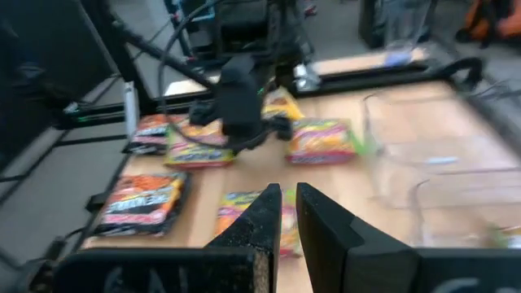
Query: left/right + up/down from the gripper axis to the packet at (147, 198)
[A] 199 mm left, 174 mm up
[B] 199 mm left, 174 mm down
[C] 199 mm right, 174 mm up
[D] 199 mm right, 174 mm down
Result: [B] 199 mm left, 174 mm down
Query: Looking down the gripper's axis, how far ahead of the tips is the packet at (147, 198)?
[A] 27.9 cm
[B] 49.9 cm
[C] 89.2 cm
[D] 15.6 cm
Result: [A] 27.9 cm
